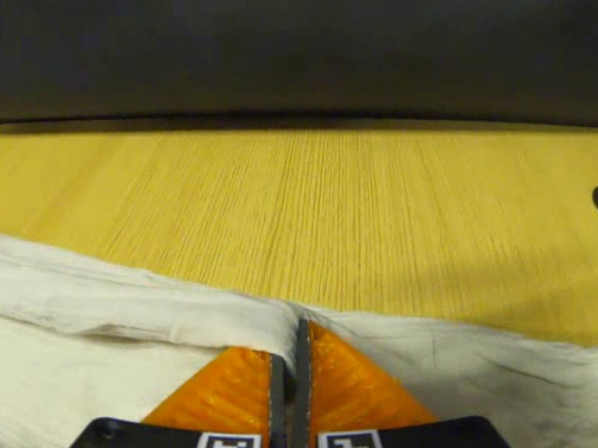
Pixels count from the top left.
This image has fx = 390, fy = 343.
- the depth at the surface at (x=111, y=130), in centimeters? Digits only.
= 42
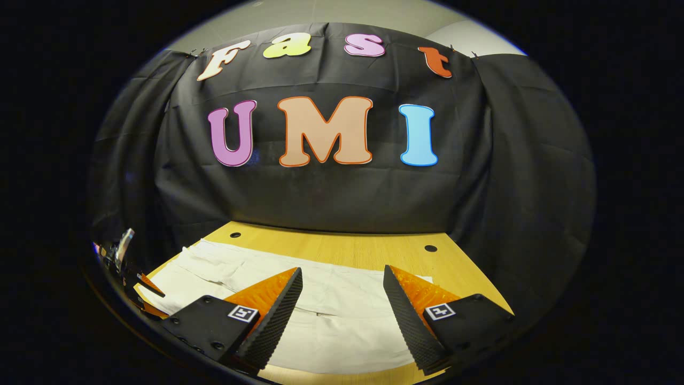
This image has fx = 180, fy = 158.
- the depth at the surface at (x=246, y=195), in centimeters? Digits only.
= 70
